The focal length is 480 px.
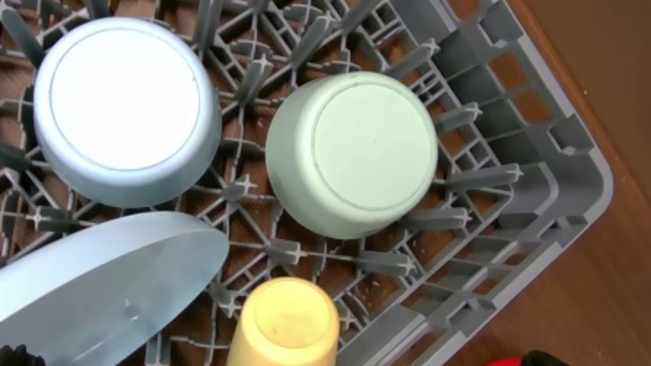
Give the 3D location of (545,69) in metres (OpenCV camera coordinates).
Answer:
(0.152, -0.079, 0.351)

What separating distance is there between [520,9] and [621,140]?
161 millimetres

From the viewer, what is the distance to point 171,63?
27.1 centimetres

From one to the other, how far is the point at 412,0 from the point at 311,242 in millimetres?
209

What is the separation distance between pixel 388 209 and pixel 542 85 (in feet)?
0.48

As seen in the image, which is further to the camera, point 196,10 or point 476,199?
point 476,199

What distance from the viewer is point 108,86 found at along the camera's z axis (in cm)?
26.0

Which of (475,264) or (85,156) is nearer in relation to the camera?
(85,156)

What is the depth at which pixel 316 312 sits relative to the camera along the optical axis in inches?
10.62

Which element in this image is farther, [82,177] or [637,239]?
[637,239]

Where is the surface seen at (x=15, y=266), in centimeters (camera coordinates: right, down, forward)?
(-10.7, 2.8, 15.1)

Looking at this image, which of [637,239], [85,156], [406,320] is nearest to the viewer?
[85,156]

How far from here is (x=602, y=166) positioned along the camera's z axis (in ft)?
1.17

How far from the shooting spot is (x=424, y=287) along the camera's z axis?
1.281ft

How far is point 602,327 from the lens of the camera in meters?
0.47

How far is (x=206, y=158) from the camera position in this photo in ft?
0.96

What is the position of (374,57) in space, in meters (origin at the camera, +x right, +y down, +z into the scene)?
(0.039, -0.104, 0.409)

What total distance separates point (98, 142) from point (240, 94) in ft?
0.41

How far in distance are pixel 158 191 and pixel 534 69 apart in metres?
0.27

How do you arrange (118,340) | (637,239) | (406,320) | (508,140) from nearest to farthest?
(118,340), (406,320), (508,140), (637,239)

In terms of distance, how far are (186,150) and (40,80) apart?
0.09 meters

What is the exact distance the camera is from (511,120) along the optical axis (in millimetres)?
397

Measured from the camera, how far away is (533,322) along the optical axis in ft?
1.45
